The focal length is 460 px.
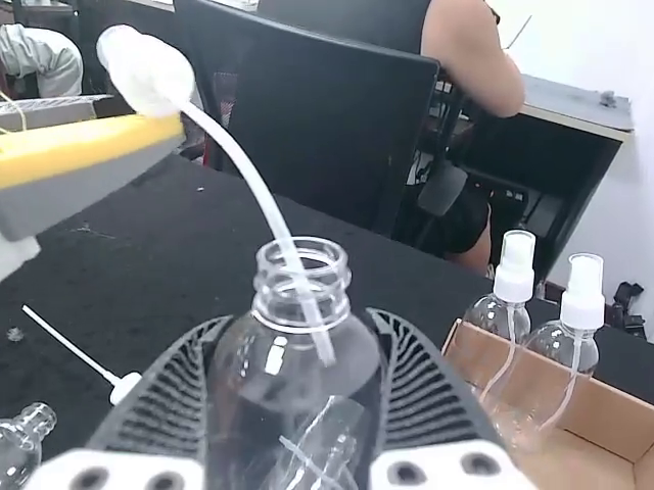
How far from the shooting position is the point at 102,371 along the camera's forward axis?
1.154ft

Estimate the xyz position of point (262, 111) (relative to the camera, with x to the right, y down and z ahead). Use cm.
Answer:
(-10.7, -23.6, 84.6)

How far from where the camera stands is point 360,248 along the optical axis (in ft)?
1.726

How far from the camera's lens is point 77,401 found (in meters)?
0.328

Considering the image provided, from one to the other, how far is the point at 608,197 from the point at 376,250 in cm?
142.5

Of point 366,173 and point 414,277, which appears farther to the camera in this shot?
point 366,173

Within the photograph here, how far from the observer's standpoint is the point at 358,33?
78.4 centimetres

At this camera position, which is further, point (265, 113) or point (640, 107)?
point (640, 107)

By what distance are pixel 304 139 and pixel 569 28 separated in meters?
1.121

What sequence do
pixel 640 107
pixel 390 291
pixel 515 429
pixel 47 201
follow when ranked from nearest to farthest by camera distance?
pixel 47 201 < pixel 515 429 < pixel 390 291 < pixel 640 107

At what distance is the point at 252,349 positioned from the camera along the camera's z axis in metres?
0.107

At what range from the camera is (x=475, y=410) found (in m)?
0.089

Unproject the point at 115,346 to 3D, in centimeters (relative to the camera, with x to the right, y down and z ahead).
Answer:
(-16.3, 8.4, 37.1)

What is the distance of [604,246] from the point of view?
5.335 feet

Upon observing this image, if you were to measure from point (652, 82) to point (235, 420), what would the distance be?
1748 millimetres

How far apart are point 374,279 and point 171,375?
394 mm

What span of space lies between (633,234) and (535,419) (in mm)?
1477

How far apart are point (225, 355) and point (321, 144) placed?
0.748 metres

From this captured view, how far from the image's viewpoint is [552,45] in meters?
1.492

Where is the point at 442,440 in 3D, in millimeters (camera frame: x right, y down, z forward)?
(22, 36, 84)

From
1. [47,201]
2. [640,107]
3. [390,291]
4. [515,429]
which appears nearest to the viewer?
[47,201]

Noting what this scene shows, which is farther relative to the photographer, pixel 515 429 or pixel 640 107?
pixel 640 107

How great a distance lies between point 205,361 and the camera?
0.109m
